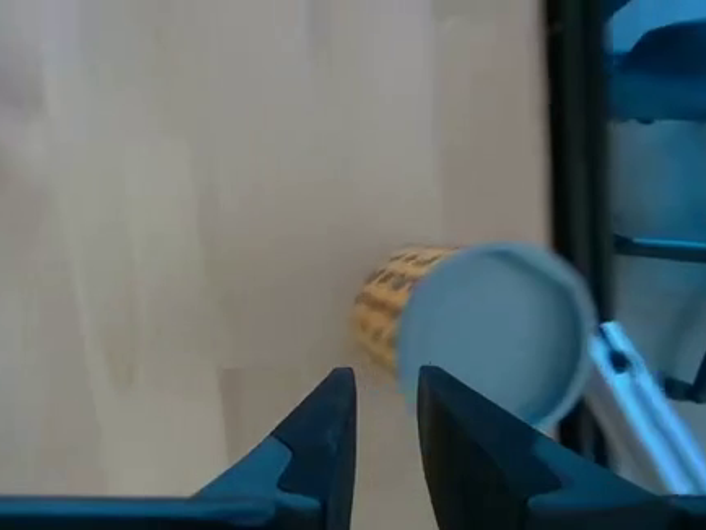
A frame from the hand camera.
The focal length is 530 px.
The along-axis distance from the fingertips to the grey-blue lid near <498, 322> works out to 5 centimetres.
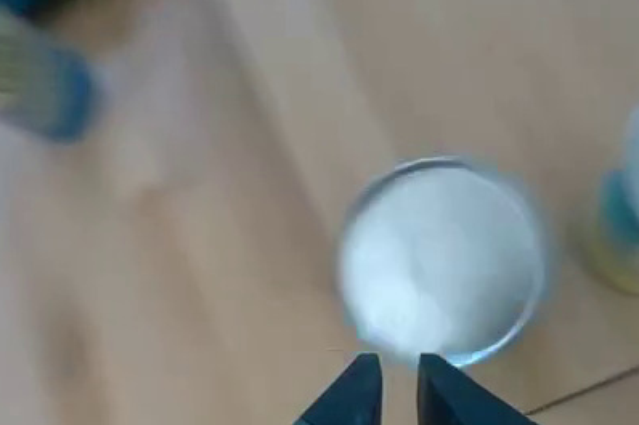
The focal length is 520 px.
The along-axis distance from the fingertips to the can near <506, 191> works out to 7 centimetres.
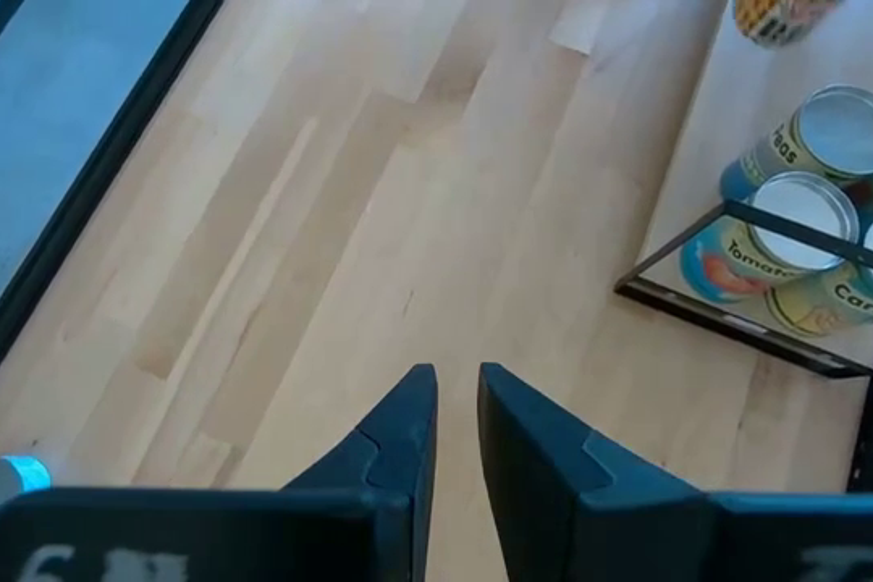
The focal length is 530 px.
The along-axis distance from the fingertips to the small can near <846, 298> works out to 23 centimetres.
